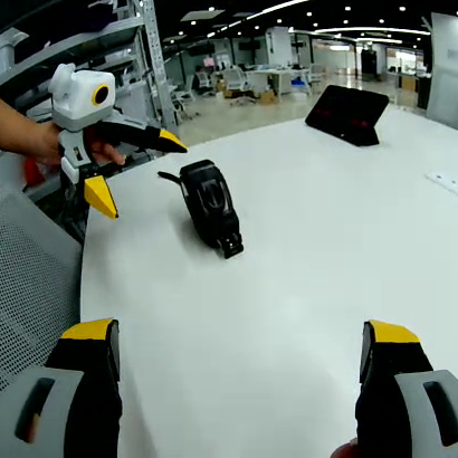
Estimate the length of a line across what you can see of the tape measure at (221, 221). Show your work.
Actual span ~ 11.7 cm
Edge pixels: (185, 167), (241, 251)
Span in the image = sqrt((241 - 185)**2 + (251 - 167)**2) = 101 px
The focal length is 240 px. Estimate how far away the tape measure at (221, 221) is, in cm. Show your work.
Distance from the camera = focal length * actual span / span in the image = 240 * 11.7 / 101 = 27.8 cm
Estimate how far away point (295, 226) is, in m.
0.287
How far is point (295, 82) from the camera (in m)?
4.334
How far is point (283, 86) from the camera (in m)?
4.269
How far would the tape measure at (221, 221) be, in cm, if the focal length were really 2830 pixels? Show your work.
Distance from the camera = focal length * actual span / span in the image = 2830 * 11.7 / 101 = 327.8 cm
